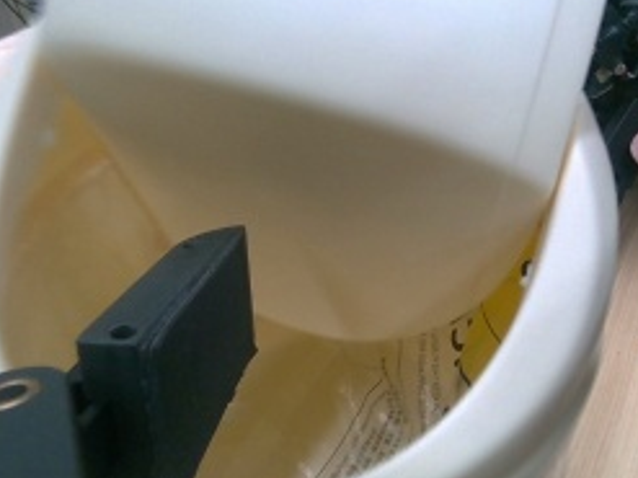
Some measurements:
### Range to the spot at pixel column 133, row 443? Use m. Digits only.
0.070

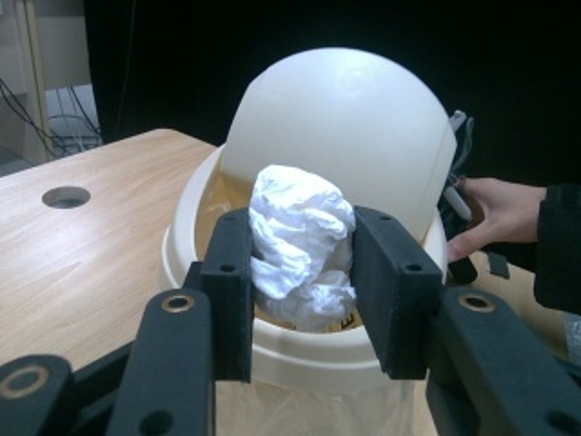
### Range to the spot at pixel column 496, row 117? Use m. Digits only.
0.876

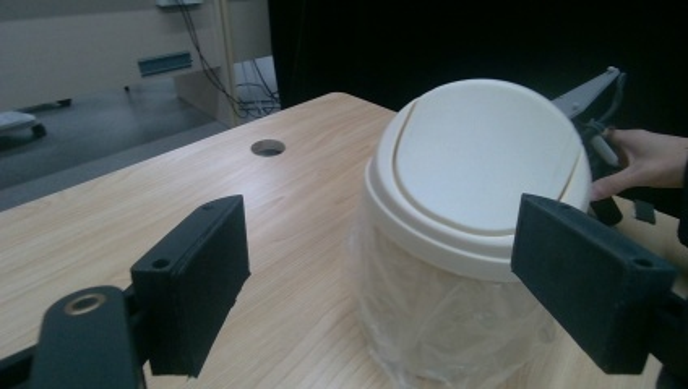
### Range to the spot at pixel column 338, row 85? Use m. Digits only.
1.541

